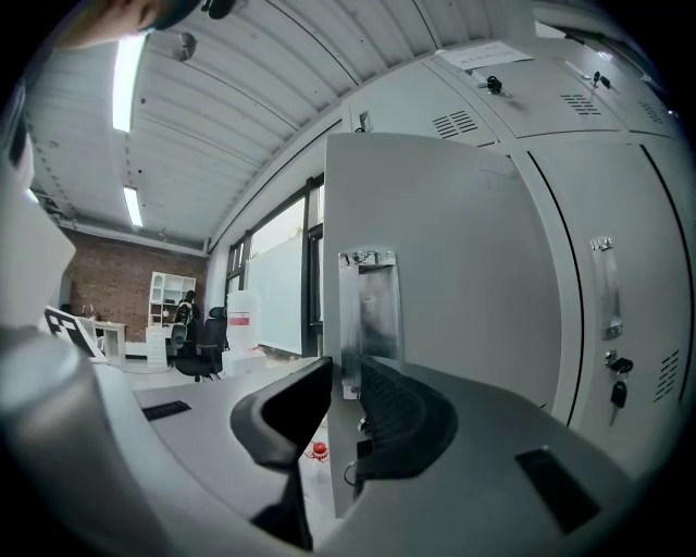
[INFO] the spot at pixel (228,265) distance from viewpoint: 3.084 metres
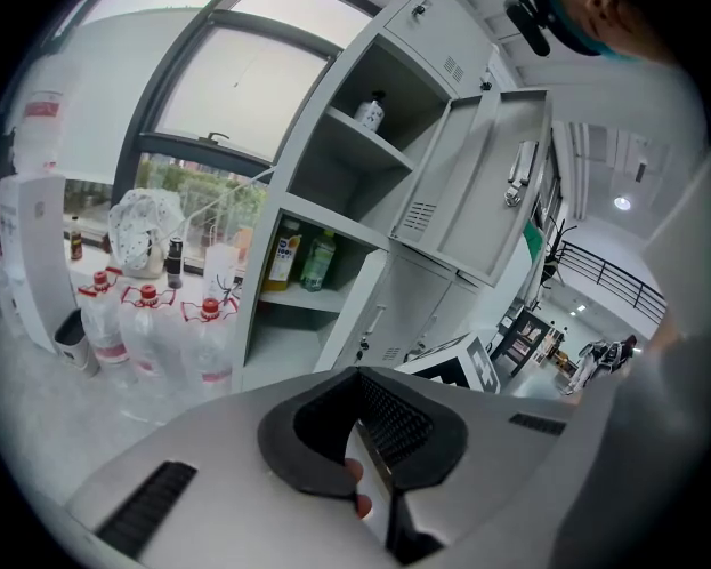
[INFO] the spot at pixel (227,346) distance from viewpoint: 0.511 metres
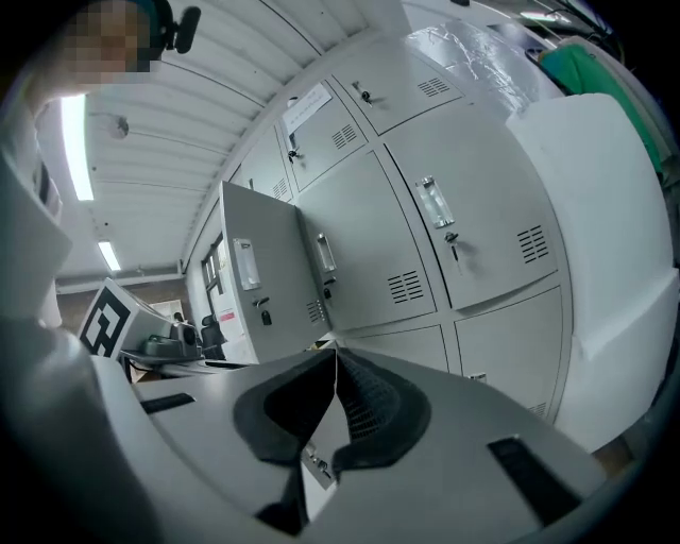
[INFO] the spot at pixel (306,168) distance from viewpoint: 0.466 metres
